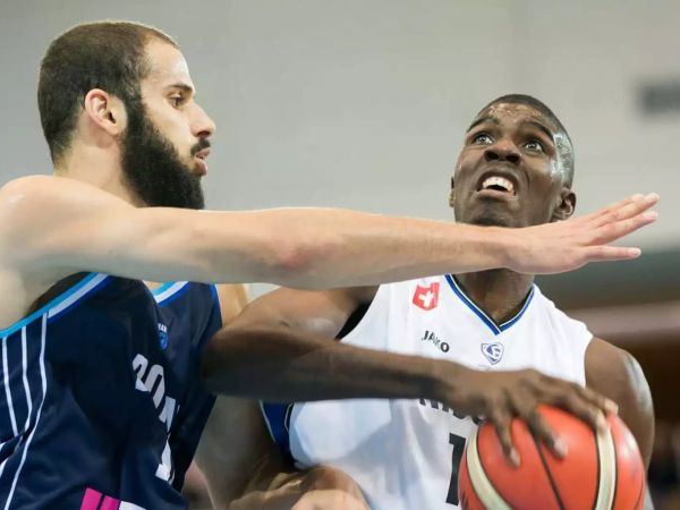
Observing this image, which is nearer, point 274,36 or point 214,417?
point 214,417

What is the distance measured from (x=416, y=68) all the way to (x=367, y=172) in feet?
2.75

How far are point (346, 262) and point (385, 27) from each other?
6.21m

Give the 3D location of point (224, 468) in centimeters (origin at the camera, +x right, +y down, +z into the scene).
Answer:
(-36, 67, 374)

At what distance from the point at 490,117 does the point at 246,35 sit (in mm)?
5186

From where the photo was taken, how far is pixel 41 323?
2.93 m

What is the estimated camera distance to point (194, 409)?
3431mm

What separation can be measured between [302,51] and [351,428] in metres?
5.56

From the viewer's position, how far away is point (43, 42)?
9.05 m

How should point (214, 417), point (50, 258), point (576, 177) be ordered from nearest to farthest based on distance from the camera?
point (50, 258) < point (214, 417) < point (576, 177)

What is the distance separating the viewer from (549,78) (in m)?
8.52

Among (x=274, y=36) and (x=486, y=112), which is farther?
(x=274, y=36)

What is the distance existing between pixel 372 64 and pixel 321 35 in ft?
1.52

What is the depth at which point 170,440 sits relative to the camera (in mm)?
3357

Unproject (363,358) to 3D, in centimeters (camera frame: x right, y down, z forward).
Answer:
(6, 27, 311)

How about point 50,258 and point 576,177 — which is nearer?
point 50,258

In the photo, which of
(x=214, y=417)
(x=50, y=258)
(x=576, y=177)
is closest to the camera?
(x=50, y=258)

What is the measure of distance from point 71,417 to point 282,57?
20.5 ft

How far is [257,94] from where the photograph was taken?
885 centimetres

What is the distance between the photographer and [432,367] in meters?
2.99

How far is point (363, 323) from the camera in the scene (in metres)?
3.74

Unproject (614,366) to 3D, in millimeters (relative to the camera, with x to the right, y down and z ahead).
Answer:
(882, 359, 3860)

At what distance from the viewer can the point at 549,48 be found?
8.56m
